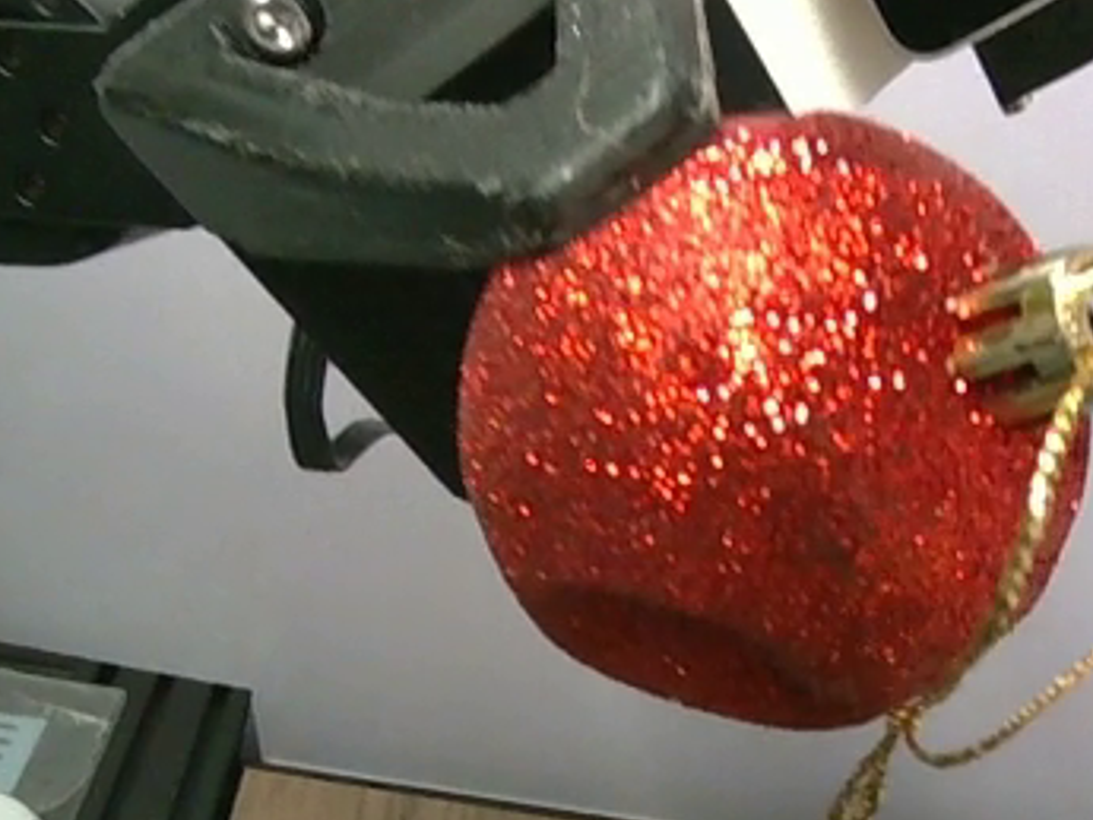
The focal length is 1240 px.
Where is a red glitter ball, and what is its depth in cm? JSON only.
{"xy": [746, 492], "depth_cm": 8.1}
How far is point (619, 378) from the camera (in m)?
0.082
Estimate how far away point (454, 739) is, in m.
0.740
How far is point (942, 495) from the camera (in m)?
0.081
